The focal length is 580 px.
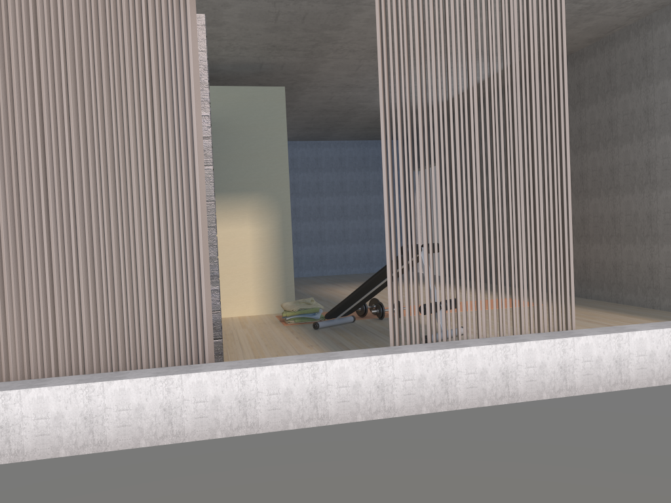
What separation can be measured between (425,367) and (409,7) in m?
1.86

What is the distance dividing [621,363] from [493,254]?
0.90 meters

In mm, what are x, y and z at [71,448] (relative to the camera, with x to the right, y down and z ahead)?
(-1150, 859, 2527)

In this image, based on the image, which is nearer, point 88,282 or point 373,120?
point 88,282

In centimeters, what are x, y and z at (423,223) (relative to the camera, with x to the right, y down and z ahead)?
(47, -15, 308)

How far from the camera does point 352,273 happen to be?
39.7ft

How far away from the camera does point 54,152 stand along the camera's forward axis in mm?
2677

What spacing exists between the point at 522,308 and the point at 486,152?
5.84 metres

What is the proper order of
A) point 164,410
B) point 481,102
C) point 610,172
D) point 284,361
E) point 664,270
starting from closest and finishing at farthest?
point 164,410 → point 284,361 → point 481,102 → point 664,270 → point 610,172

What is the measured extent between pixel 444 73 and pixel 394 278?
1.12 metres

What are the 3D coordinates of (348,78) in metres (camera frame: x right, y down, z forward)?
(0.17, -2.14, 7.19)

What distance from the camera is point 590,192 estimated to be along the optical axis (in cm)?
637

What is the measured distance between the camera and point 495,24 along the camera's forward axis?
18.0ft

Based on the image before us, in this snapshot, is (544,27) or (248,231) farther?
(248,231)

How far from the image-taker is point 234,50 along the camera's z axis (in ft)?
19.3

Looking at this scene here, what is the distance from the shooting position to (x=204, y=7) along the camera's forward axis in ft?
15.7

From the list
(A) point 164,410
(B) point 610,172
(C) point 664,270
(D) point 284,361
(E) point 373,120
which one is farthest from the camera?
(E) point 373,120

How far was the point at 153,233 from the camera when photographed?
9.19 ft

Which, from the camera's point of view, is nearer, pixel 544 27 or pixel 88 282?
pixel 88 282

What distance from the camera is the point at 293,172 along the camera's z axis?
11.8 metres

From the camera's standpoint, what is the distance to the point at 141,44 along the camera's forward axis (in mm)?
2765

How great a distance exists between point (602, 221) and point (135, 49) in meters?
5.18

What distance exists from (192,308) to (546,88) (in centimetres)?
225
